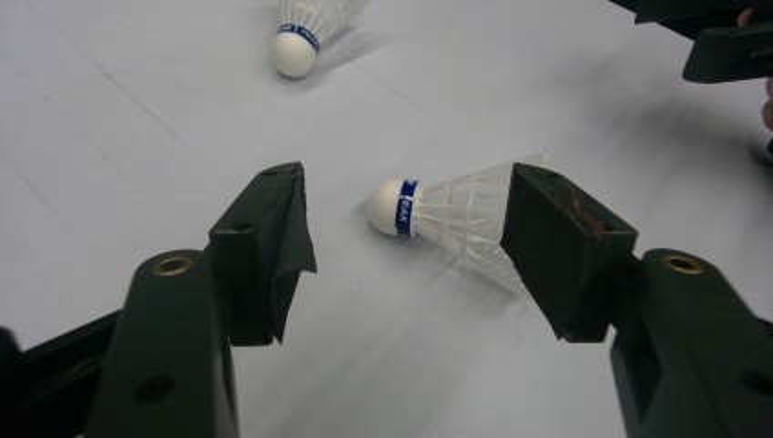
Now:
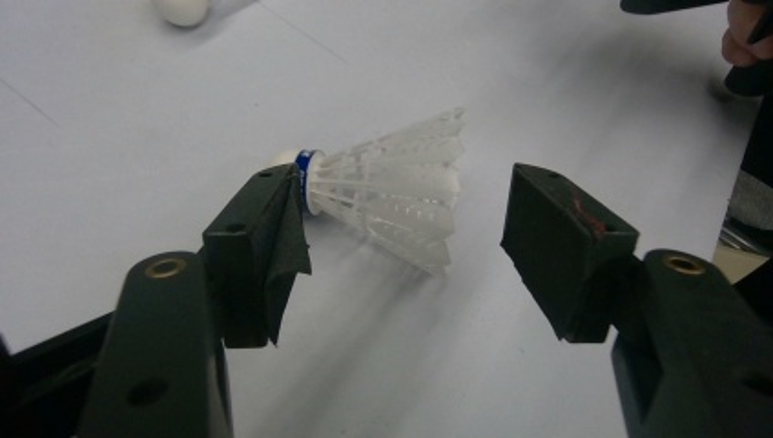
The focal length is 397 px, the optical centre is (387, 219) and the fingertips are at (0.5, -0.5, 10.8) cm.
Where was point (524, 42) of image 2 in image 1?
[579, 106]
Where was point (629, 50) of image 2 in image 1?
[674, 117]
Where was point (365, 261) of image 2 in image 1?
[453, 283]
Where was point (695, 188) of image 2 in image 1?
[750, 241]
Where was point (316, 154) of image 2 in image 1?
[418, 183]
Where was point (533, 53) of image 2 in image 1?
[588, 116]
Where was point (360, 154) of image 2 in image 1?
[461, 184]
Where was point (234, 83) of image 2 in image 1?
[334, 124]
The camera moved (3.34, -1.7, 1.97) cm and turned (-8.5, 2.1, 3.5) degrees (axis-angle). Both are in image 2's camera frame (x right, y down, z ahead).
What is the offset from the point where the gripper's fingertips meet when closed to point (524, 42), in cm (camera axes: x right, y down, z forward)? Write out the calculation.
Same point in image 1: (579, 106)
Lens distortion: small
Without the rotation = (579, 106) rotated by (8.5, -2.1, -3.5) degrees = (562, 30)
Shift in x = 562 - 524 = 38 px
Pixels from centre = 562 - 387 = 175 px
Depth = (focal length * move right - pixels from centre * move ahead) / shift = (397 * 3.34 - 175 * 1.97) / 38 = (1325.98 - 344.75) / 38 = 981.23 / 38 = 25.8 cm
Right of the camera = (x - centre x) * depth / focal length = (524 - 387) * 25.8 / 397 = 8.9 cm
Down from the camera = (y - centre y) * depth / focal length = (42 - 219) * 25.8 / 397 = -11.5 cm
From the fingertips = (right, down, depth) - fingertips = (8.9, -11.5, 25.8) - (0.5, -0.5, 10.8) = (8.4, -11.0, 15.0) cm
Between the fingers? no
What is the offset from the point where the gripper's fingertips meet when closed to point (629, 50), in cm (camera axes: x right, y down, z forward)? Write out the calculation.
Same point in image 1: (674, 117)
Lens distortion: small
Without the rotation = (674, 117) rotated by (8.5, -2.1, -3.5) degrees = (658, 37)
Shift in x = 658 - 629 = 29 px
Pixels from centre = 658 - 387 = 271 px
Depth = (focal length * move right - pixels from centre * move ahead) / shift = (397 * 3.34 - 271 * 1.97) / 29 = (1325.98 - 533.87) / 29 = 792.11 / 29 = 27.3 cm
Right of the camera ≈ 16.8 cm
Down from the camera ≈ -11.8 cm
From the fingertips = (right, down, depth) - fingertips = (16.8, -11.8, 27.3) - (0.5, -0.5, 10.8) = (16.3, -11.3, 16.5) cm
Between the fingers? no
